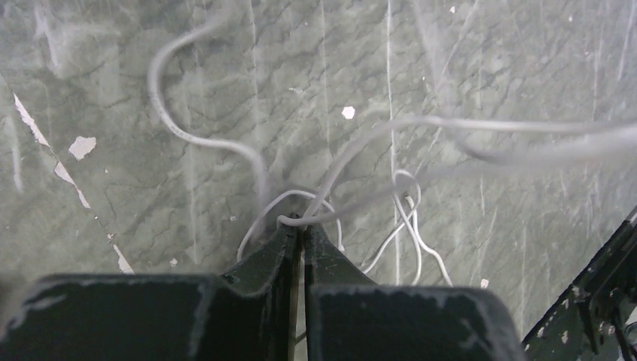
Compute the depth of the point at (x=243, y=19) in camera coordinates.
135 mm.
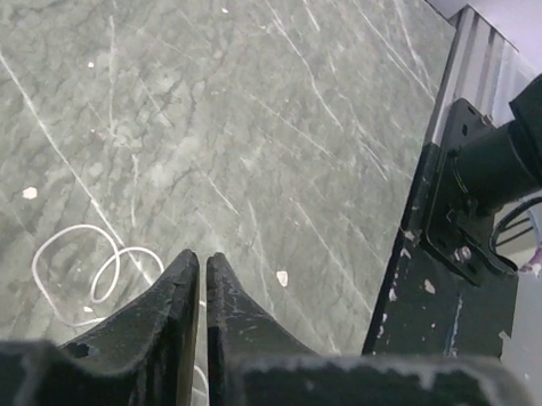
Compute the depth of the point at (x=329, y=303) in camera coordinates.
331 mm.
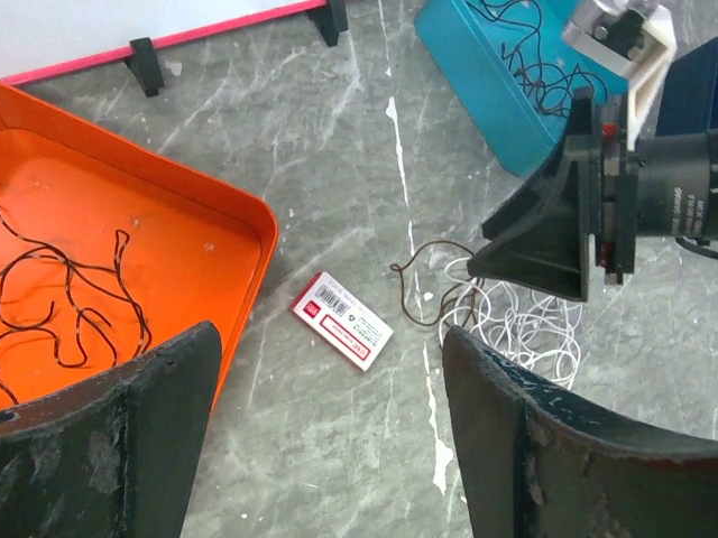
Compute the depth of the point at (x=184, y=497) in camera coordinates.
116 mm.
